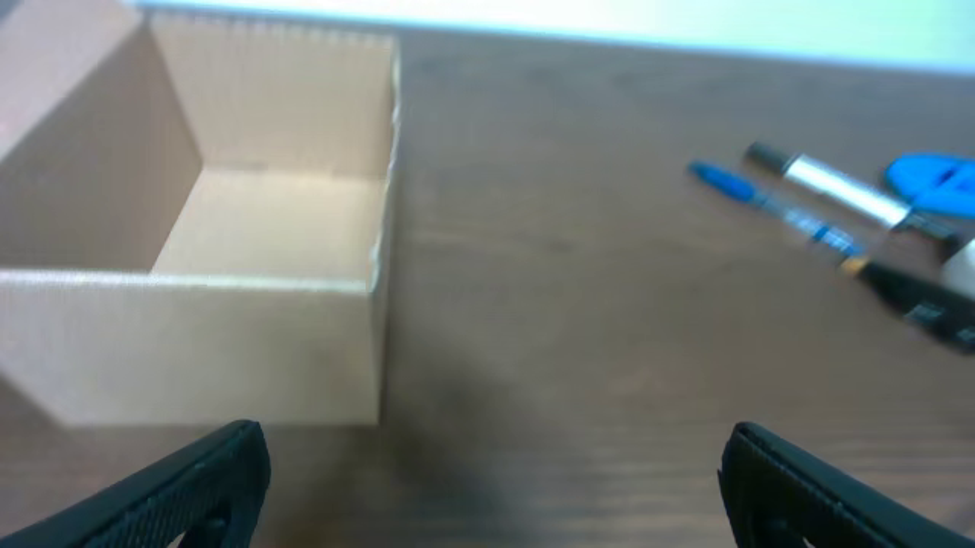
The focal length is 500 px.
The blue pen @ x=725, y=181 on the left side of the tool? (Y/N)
N
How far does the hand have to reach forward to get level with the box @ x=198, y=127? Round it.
25 centimetres
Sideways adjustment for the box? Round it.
19 centimetres to the left
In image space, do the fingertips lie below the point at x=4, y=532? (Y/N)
N
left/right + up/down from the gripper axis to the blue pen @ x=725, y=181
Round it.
19 centimetres to the right, 4 centimetres down
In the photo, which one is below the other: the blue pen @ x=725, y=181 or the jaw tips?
the jaw tips
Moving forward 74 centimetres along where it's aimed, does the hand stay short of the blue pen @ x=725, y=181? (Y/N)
N
